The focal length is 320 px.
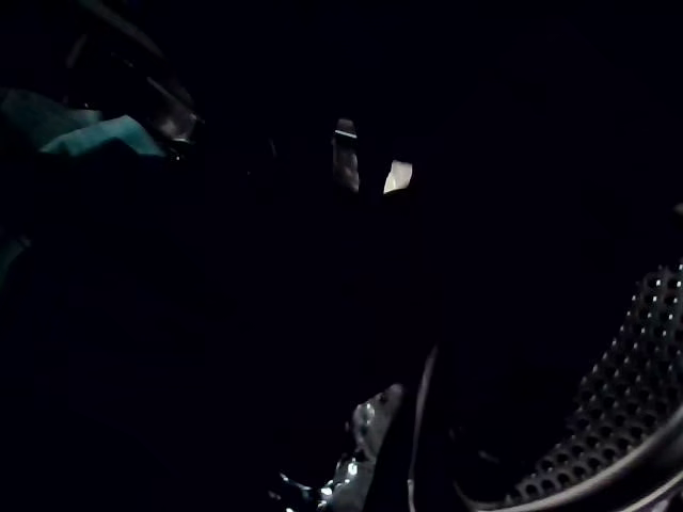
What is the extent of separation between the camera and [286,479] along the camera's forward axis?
0.096 meters

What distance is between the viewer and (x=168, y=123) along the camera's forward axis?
97 millimetres

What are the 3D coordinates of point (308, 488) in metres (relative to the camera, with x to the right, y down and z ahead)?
(-0.012, 0.065, 0.093)

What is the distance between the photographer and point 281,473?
0.096 meters

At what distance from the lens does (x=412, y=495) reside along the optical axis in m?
0.072

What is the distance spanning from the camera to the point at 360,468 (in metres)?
0.073

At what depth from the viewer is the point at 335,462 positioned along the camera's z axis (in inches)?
3.81

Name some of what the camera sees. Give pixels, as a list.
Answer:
- teal cloth [95, 138]
- perforated metal drum wall [609, 426]

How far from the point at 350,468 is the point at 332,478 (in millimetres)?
29

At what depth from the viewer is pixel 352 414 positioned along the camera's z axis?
9.8 cm

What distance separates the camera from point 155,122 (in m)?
0.096

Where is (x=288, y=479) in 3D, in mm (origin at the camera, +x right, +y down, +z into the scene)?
(-18, 64, 96)
